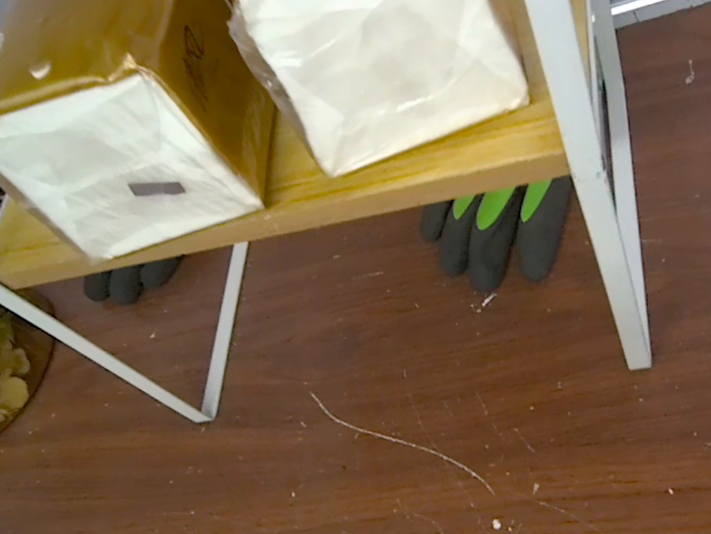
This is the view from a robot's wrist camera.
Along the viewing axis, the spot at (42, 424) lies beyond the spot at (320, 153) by 11.4 inches.
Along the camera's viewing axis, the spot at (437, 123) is 10.2 inches out.
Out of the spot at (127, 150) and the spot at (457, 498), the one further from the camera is the spot at (457, 498).
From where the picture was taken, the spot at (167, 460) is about 18.8 inches away.
